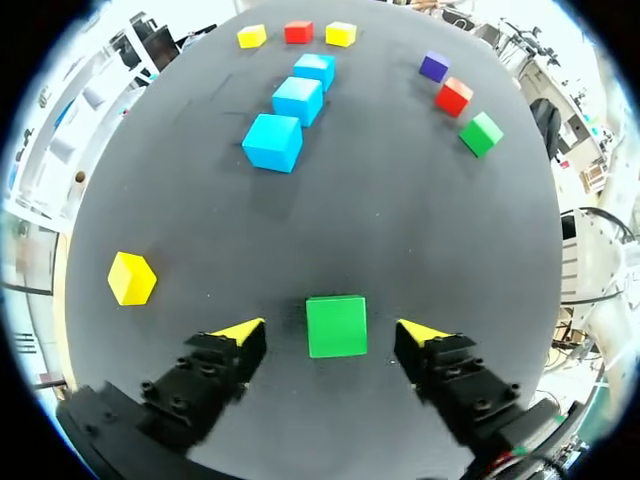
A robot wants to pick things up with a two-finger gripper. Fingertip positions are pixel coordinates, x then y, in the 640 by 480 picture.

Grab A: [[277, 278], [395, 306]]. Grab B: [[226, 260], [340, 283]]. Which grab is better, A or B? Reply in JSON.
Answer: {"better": "A", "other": "finger_hits_object"}

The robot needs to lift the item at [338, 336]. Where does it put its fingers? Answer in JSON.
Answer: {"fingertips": [[292, 321], [376, 318]]}

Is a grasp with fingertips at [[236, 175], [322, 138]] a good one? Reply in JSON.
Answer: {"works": true}

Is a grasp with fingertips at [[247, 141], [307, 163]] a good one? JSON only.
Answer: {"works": true}

